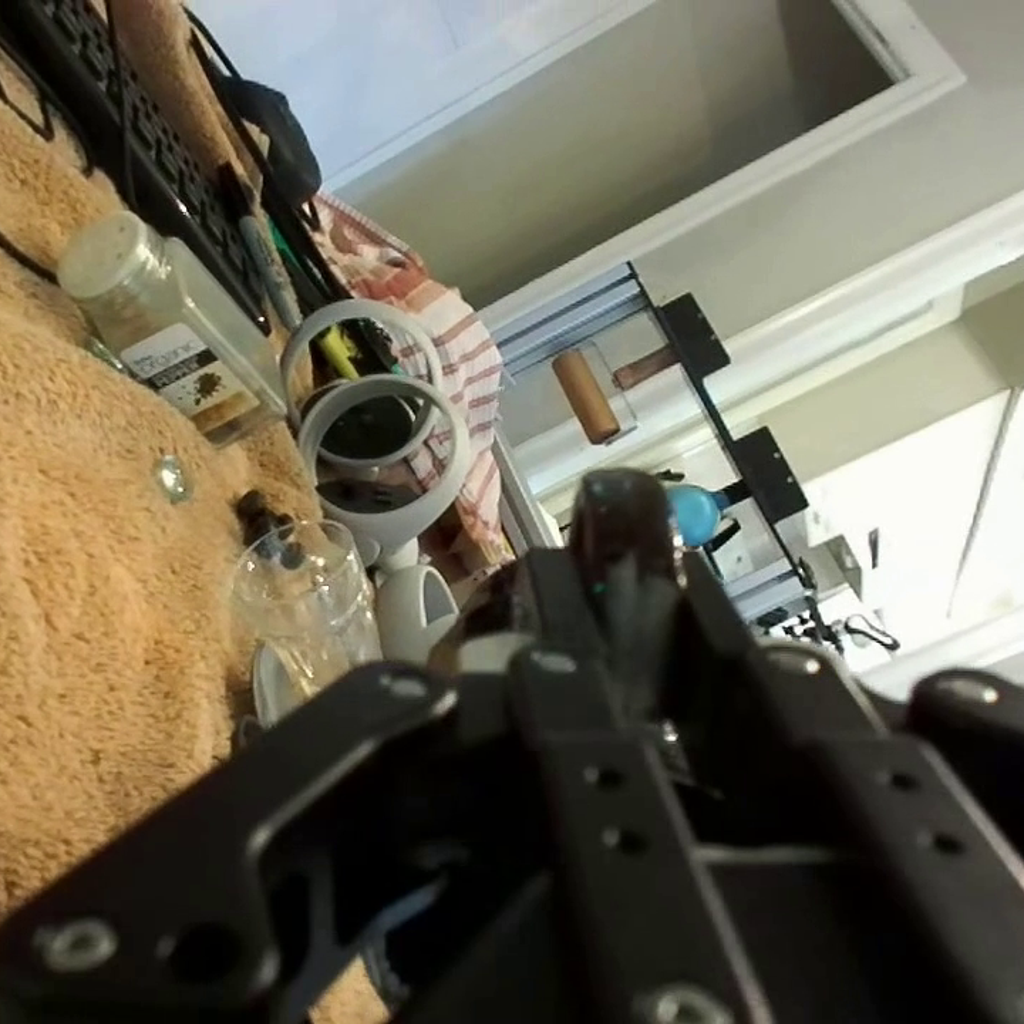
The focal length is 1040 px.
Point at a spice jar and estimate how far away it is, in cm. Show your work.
Location: (168, 322)
Endpoints: (85, 229), (259, 425)
Size in pixels = √((259 - 85)² + (425 - 229)²) = 262 px
Physical size ≈ 10.5 cm
Distance from the camera = focal length × physical size / size in pixels = 1040 × 10.5 / 262 = 41.7 cm
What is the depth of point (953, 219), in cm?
304.5
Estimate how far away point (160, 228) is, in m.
0.51
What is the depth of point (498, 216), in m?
4.18
